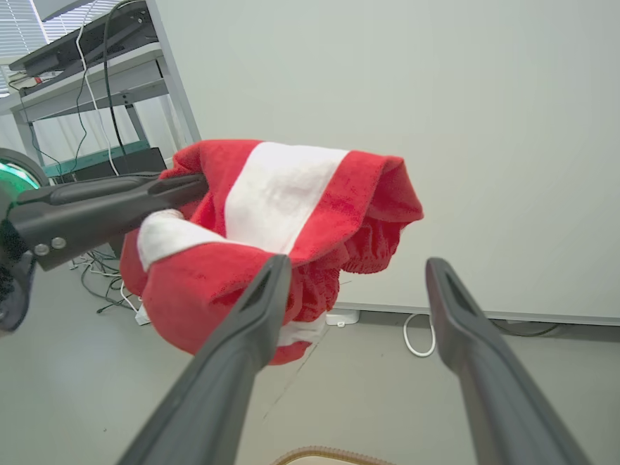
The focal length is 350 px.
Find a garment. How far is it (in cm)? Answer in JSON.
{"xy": [312, 203], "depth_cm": 13.2}
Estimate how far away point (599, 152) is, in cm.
55.1
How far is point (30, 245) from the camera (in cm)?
12.4
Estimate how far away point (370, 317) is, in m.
0.944
